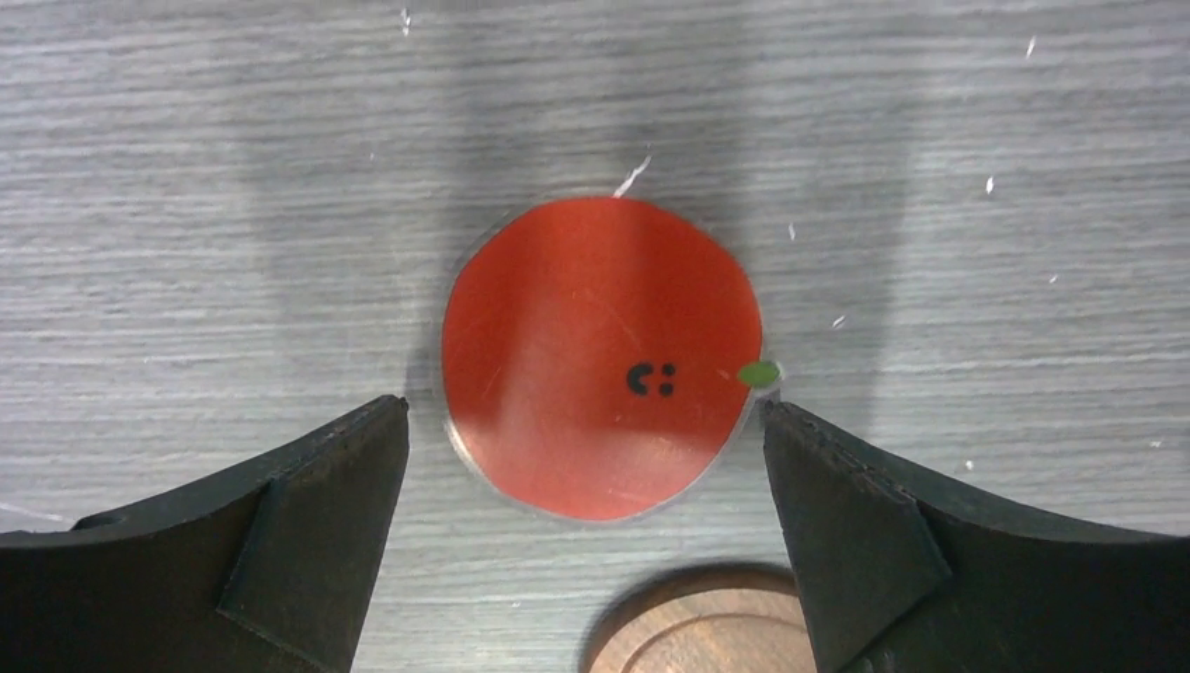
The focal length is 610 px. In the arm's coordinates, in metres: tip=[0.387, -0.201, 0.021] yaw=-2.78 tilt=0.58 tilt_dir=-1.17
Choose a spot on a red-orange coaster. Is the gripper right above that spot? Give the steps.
Red-orange coaster: at (601, 323)
Spot straight below the gripper: (584, 410)
Offset right in the image ~ 0.003 m
Offset up in the image ~ 0.023 m
Image right, in the arm's axes = (cos(yaw), sin(yaw)) = (cos(-2.78), sin(-2.78)) = (-0.935, -0.354)
Image up, in the arm's axes = (-sin(yaw), cos(yaw)) = (0.354, -0.935)
Move = offset right * image right + offset up * image up = 0.003 * (-0.935, -0.354) + 0.023 * (0.354, -0.935) = (0.005, -0.023) m
Target = tip + move = (0.387, -0.201) + (0.005, -0.023) = (0.392, -0.224) m
Distance to move = sqrt(0.005**2 + (-0.023)**2) = 0.024 m
Lined up (within 0.02 m)? 0.024 >= 0.02, so no
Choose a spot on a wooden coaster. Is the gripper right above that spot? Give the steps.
Wooden coaster: at (716, 623)
Spot straight below the gripper: (584, 410)
Offset right in the image ~ 0.037 m
Offset up in the image ~ -0.064 m
Image right, in the arm's axes = (cos(yaw), sin(yaw)) = (cos(-2.78), sin(-2.78)) = (-0.935, -0.354)
Image up, in the arm's axes = (-sin(yaw), cos(yaw)) = (0.354, -0.935)
Move = offset right * image right + offset up * image up = 0.037 * (-0.935, -0.354) + (-0.064) * (0.354, -0.935) = (-0.057, 0.047) m
Target = tip + move = (0.387, -0.201) + (-0.057, 0.047) = (0.330, -0.154) m
Distance to move = sqrt((-0.057)**2 + 0.047**2) = 0.074 m
Lined up (within 0.02 m)? 0.074 >= 0.02, so no
